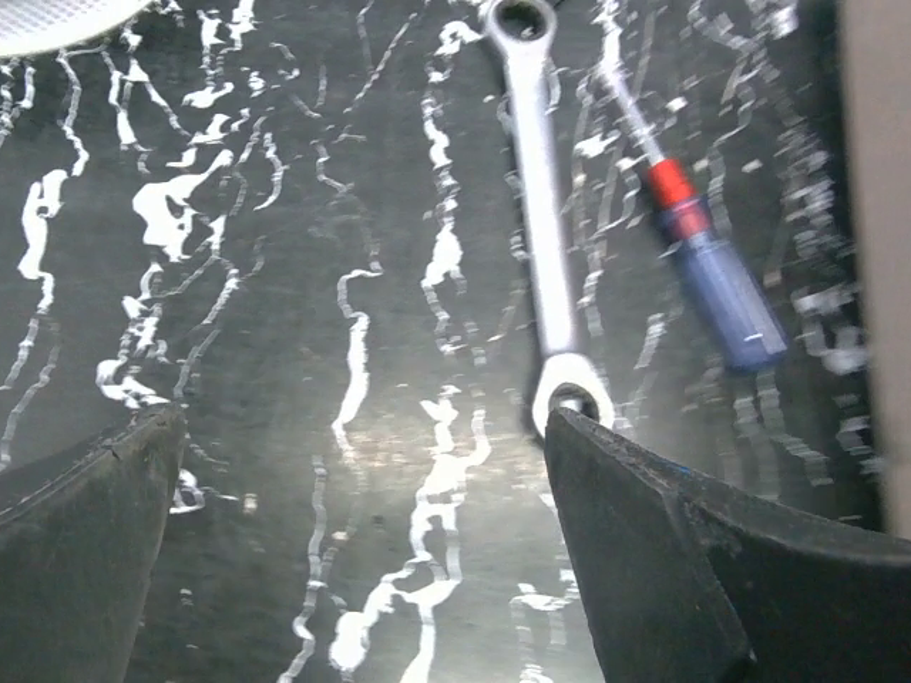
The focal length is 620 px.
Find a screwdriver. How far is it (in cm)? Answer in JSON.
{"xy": [728, 295], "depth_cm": 27.2}
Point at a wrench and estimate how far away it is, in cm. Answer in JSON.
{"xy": [561, 390], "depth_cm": 25.8}
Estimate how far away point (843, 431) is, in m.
0.269
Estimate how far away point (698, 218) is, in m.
0.276
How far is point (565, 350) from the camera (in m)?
0.265
